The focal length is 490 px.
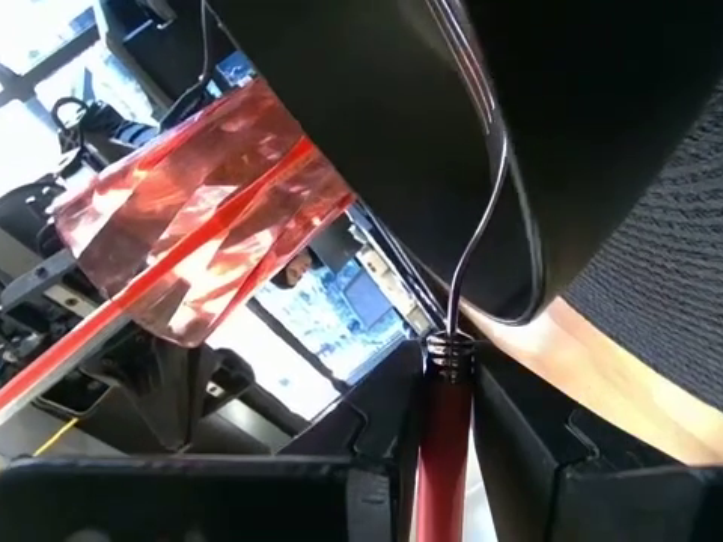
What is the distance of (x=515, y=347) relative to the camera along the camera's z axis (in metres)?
0.484

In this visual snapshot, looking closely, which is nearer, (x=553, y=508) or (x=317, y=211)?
(x=553, y=508)

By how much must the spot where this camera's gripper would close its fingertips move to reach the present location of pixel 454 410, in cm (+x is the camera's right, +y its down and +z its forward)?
(-0.1, 0.7, -1.5)

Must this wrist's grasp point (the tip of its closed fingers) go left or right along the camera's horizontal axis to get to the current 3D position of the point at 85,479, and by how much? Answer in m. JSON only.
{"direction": "left", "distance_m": 0.039}

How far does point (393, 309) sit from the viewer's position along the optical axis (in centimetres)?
368.6

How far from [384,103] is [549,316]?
20.1cm

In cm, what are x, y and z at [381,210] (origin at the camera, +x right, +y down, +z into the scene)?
(0.7, -1.9, 15.6)

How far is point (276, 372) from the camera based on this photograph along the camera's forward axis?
13.118ft

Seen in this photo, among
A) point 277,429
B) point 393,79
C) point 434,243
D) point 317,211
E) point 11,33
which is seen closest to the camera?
point 434,243

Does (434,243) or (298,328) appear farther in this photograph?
(298,328)

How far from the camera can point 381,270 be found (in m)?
2.407

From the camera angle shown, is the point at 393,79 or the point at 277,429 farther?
the point at 277,429

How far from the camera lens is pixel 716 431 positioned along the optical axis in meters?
0.200

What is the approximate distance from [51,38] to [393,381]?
3.169 m

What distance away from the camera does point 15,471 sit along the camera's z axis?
1.43 inches

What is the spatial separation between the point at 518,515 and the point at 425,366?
33 millimetres

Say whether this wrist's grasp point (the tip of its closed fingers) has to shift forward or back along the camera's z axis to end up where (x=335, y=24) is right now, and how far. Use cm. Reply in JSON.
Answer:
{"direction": "forward", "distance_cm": 5.8}

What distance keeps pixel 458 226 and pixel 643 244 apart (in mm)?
62

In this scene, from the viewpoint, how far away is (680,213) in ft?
0.400

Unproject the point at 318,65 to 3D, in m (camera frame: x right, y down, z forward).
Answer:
(-0.014, -0.071, 0.170)

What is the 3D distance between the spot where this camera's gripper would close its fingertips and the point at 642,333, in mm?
133

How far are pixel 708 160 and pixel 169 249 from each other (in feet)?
0.646

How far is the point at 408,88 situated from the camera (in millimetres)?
165

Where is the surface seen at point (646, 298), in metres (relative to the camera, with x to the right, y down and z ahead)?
(0.105, 0.010, 0.171)

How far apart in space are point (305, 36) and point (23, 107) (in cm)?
319.2

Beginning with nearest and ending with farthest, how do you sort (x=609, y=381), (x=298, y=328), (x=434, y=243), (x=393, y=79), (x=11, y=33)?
(x=434, y=243) → (x=393, y=79) → (x=609, y=381) → (x=11, y=33) → (x=298, y=328)

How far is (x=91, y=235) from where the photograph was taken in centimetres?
22.1
